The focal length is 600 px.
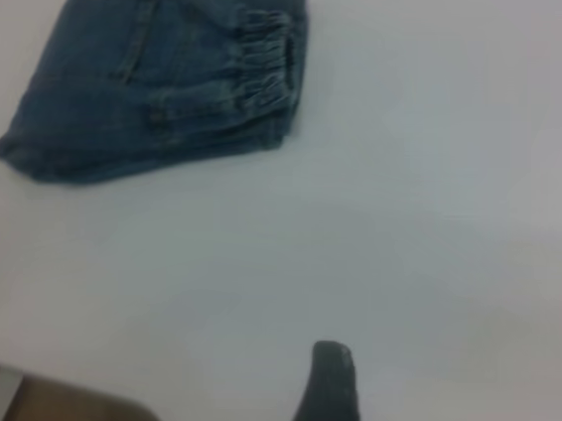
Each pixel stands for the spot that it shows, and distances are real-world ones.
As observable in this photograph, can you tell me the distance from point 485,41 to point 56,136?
40.8cm

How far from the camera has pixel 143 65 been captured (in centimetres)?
56.6

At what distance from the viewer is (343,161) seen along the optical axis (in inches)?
20.59

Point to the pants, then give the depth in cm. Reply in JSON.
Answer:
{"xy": [149, 76], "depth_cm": 55.7}

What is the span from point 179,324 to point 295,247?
10.8 centimetres

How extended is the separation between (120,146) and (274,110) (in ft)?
0.458

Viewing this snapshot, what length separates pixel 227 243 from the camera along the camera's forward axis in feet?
1.599

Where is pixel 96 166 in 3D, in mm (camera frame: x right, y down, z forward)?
(-163, -39, 534)

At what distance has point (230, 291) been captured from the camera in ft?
1.525

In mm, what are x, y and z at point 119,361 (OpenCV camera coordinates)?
(-119, 112, 444)

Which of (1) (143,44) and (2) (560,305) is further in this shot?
(1) (143,44)

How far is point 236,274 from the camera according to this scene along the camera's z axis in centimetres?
47.2

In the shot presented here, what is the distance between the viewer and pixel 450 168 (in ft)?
1.677

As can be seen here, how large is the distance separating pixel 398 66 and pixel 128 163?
0.268 m

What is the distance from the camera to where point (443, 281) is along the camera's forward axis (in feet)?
1.495

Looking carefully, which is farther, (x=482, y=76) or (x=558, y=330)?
(x=482, y=76)

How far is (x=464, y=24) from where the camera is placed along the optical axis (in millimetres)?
604
